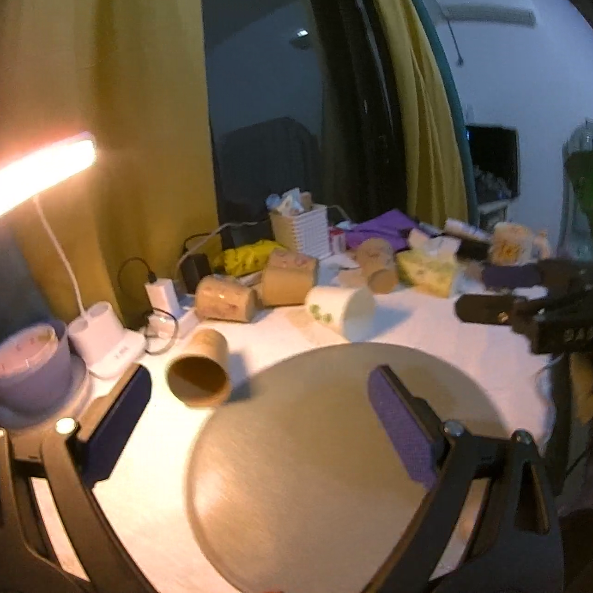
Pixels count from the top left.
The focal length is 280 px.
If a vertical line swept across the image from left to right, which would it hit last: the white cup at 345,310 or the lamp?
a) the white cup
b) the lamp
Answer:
a)
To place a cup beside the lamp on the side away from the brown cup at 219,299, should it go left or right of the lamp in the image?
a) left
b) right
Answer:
a)
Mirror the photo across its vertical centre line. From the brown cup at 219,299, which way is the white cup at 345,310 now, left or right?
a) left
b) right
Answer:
a)
